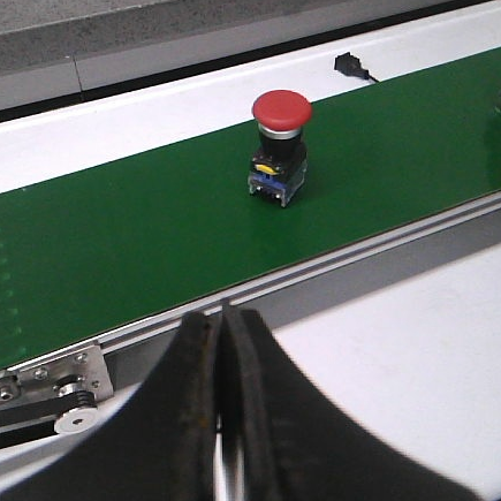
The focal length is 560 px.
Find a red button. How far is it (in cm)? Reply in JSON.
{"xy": [281, 111], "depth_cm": 34.2}
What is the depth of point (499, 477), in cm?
34.1
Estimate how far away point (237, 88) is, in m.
0.61
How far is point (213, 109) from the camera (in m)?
0.59
